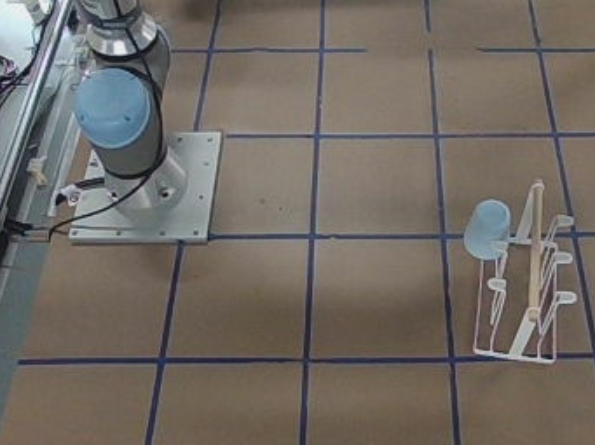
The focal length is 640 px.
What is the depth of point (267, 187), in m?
1.24
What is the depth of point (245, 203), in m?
1.22
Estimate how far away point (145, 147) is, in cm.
107.8
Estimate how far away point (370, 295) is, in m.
1.12
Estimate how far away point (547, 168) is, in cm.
125.9
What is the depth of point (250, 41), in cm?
144.2
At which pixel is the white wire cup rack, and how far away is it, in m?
(519, 290), 1.114 m
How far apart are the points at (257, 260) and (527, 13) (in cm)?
86.7
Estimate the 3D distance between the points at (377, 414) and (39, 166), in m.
1.82
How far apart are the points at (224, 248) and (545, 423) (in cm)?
63.0
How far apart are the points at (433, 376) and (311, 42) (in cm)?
81.8
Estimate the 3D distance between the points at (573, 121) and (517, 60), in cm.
20.2
